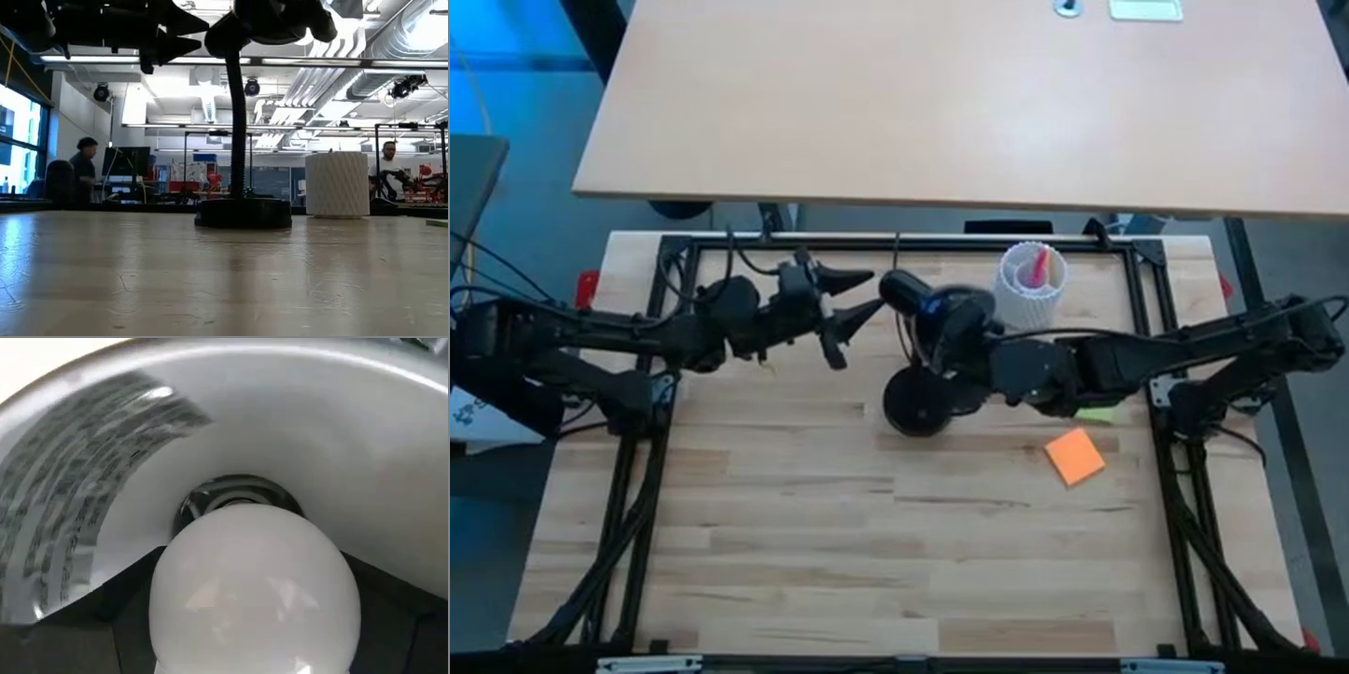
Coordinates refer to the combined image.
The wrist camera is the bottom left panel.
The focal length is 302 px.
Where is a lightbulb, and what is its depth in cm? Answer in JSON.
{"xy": [254, 583], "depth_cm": 6.6}
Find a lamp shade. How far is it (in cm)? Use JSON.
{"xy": [53, 506], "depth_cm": 8.6}
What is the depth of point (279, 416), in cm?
8.4
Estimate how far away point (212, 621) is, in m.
0.065
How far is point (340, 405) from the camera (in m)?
0.075
